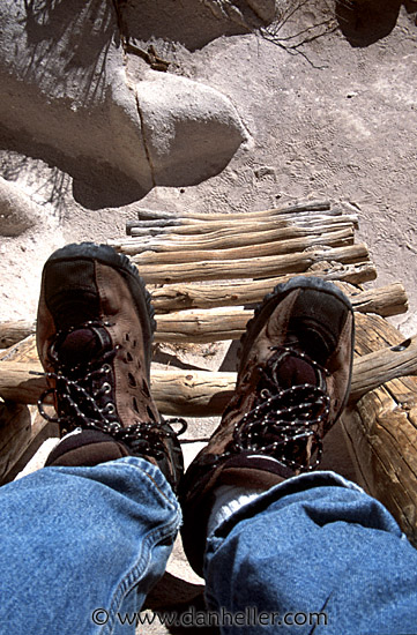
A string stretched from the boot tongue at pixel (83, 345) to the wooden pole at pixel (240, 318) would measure 320 mm.
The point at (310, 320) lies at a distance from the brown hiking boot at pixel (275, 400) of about 97 mm.
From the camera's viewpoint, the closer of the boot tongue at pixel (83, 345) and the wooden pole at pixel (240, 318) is the boot tongue.
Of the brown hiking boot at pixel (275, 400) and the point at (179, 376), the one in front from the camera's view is the brown hiking boot at pixel (275, 400).
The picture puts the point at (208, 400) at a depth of 837 mm.
